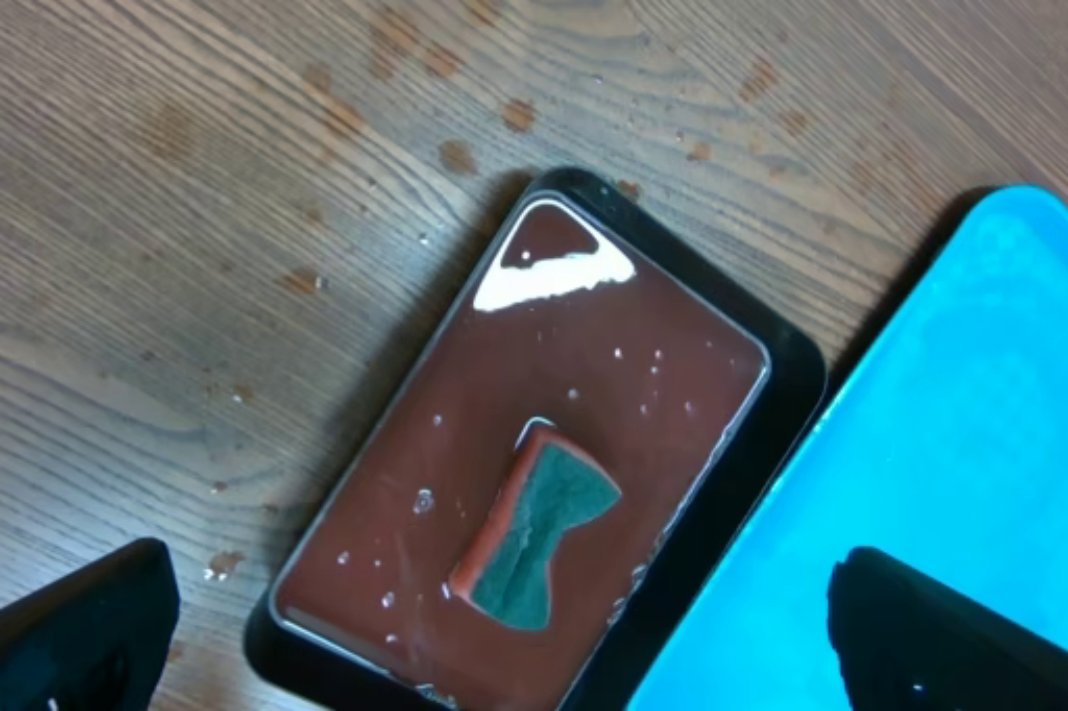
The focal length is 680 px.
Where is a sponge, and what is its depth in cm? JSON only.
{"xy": [560, 491], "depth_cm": 34.7}
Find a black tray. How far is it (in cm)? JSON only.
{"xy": [309, 670], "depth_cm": 32.4}
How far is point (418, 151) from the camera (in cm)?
32.5
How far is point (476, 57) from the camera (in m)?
0.327
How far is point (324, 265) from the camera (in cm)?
32.1
